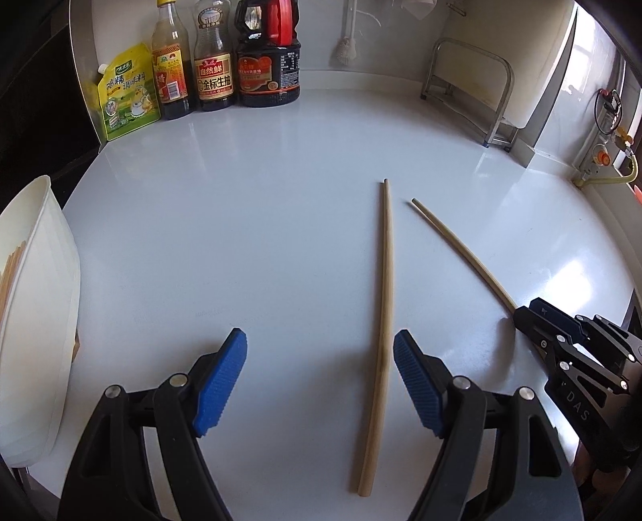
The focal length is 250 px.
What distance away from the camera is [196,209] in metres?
0.186

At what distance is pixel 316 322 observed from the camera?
13.9cm

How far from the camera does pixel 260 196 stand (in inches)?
7.69

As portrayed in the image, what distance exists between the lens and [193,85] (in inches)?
11.18

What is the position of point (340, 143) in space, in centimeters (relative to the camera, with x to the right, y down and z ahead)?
(2.3, -14.3, 25.3)

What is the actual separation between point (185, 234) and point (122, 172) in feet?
0.620

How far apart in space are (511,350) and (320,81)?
500mm

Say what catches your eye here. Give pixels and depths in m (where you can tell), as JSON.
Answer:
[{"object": "white desk", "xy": [281, 200], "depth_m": 0.194}, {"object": "white container", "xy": [35, 321]}]

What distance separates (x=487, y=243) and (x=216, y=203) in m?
0.241

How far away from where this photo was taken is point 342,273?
15.9 centimetres

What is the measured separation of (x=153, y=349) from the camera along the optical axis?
0.396 feet

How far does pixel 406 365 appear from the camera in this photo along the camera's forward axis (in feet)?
0.322

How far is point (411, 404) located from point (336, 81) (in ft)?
1.673

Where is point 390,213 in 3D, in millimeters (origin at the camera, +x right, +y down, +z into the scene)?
(56, -44, 187)

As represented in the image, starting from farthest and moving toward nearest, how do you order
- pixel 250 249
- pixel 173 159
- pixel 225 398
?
pixel 173 159
pixel 250 249
pixel 225 398

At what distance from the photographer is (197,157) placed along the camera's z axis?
23.2 centimetres

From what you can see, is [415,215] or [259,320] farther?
[415,215]

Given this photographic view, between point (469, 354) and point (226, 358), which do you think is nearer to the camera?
point (226, 358)
